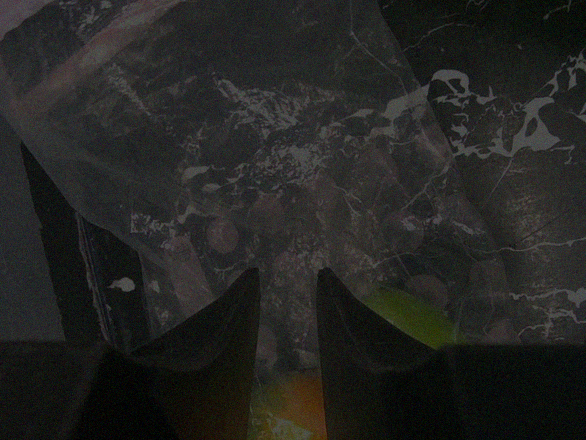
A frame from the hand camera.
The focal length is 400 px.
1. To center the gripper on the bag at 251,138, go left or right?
left
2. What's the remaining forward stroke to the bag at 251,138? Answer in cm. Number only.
14.1
